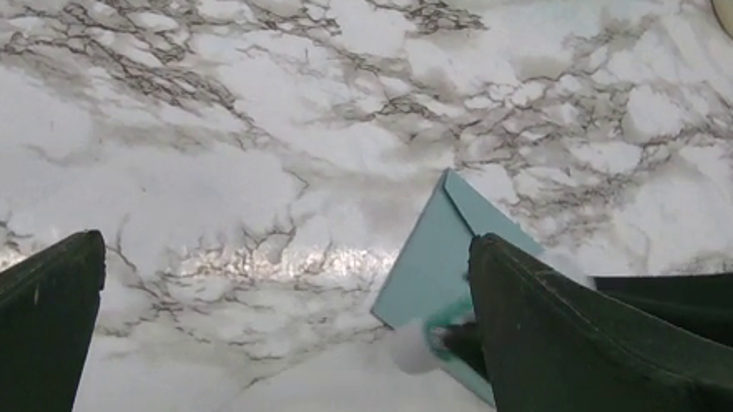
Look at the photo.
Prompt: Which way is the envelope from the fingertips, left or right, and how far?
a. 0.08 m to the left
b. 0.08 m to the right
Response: b

